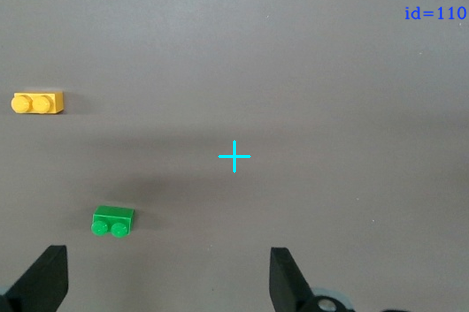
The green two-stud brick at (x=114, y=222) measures 7 centimeters across.
